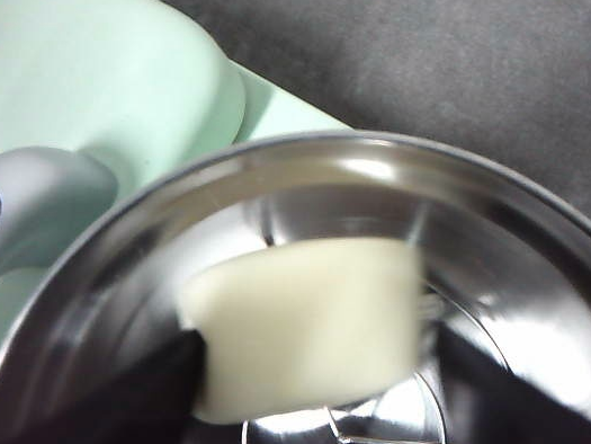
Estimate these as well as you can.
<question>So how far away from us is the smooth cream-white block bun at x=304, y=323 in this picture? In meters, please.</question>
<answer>0.122 meters.</answer>
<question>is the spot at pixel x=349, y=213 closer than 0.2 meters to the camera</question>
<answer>Yes.</answer>
